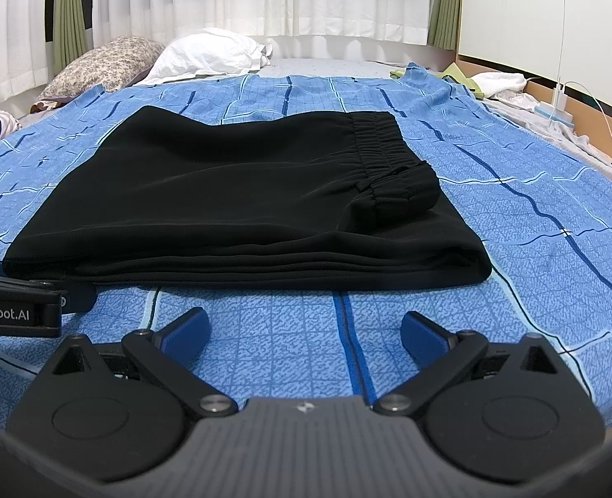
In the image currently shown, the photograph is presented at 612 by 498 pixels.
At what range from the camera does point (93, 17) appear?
43.12 inches

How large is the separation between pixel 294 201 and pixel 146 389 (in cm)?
16.7

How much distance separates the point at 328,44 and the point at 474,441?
1.852 meters

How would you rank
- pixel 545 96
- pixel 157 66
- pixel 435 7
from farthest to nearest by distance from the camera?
1. pixel 435 7
2. pixel 157 66
3. pixel 545 96

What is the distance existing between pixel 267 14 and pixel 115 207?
1623 millimetres

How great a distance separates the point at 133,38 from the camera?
106.0 cm

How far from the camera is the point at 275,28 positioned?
1335 millimetres

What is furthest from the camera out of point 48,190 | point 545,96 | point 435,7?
point 435,7

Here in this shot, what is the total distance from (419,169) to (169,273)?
0.171m

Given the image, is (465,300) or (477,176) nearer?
(465,300)

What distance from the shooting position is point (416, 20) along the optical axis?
1.286 m

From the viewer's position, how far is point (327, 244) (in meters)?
0.168

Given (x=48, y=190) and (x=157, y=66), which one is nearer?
(x=48, y=190)

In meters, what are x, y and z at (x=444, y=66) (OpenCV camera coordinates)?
(0.829, -1.082, 1.467)

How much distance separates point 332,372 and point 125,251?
133 mm

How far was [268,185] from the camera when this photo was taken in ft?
0.749

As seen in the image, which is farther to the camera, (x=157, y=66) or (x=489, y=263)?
(x=157, y=66)

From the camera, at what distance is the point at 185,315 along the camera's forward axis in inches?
4.61

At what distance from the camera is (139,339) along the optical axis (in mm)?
80

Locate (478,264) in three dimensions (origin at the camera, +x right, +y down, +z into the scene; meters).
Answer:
(0.102, 0.010, 0.161)

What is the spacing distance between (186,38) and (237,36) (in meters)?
0.216

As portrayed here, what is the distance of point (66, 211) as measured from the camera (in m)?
0.187

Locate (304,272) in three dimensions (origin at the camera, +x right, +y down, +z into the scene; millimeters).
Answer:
(-1, 13, 164)
